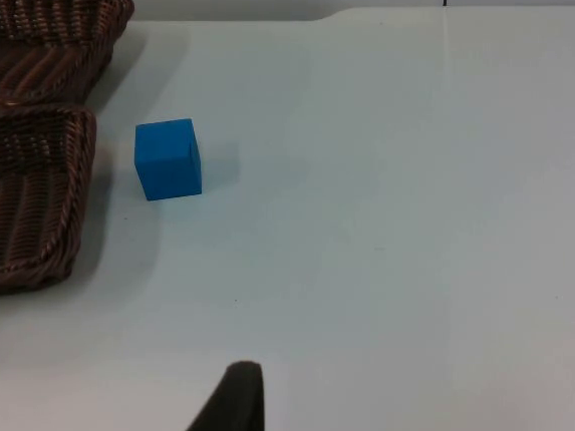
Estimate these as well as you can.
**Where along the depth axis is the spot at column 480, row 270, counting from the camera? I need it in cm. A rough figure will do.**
Estimated at 48 cm.

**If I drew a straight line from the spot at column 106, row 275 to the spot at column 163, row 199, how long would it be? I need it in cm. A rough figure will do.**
9 cm

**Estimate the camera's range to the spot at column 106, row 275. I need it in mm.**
Roughly 504 mm from the viewpoint.

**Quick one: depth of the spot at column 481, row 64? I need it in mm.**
Depth: 664 mm.

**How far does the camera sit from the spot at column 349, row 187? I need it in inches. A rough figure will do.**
Depth: 22 in.

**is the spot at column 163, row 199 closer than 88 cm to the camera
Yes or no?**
Yes.

